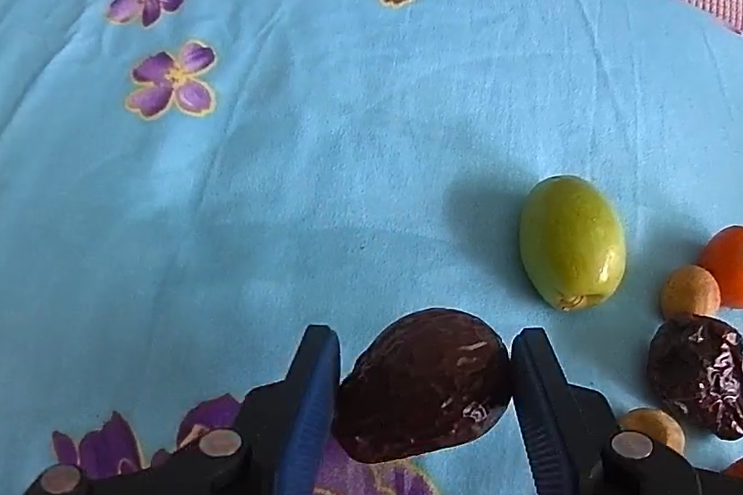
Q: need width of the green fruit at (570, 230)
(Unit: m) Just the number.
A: 0.038
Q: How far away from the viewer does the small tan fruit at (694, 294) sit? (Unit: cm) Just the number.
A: 19.1
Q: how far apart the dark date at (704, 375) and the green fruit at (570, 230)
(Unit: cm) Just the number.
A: 7.1
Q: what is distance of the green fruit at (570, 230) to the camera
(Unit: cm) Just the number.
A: 18.5
